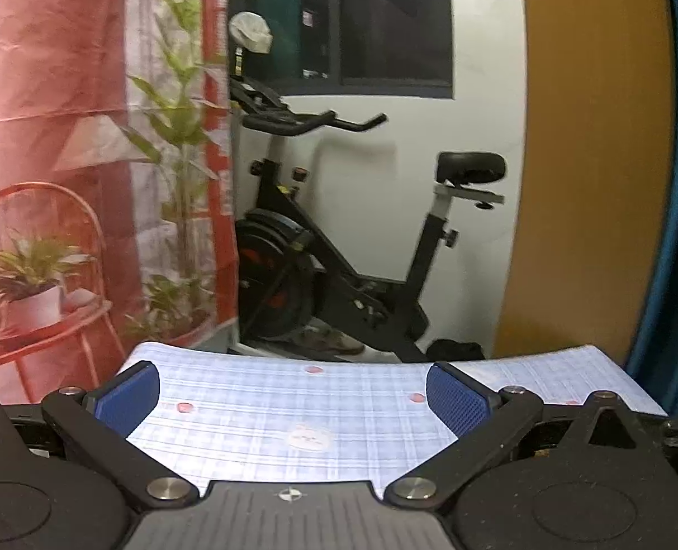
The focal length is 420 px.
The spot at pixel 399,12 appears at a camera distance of 52 inches.
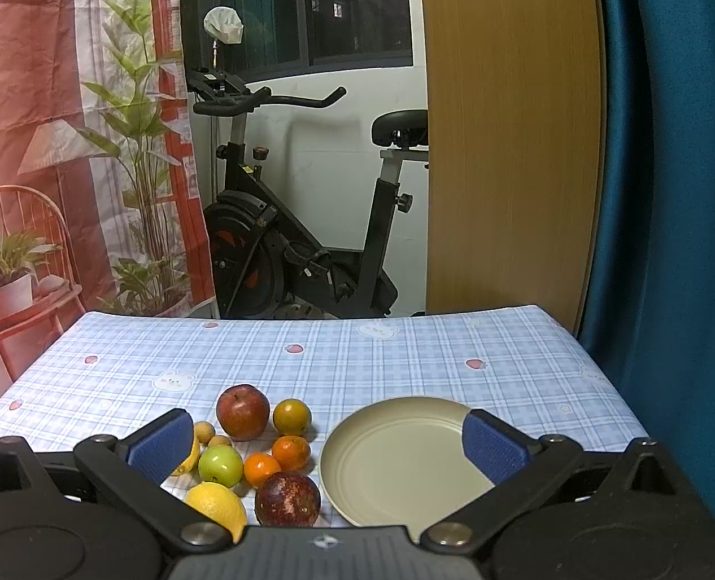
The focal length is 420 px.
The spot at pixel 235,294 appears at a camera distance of 61 inches.
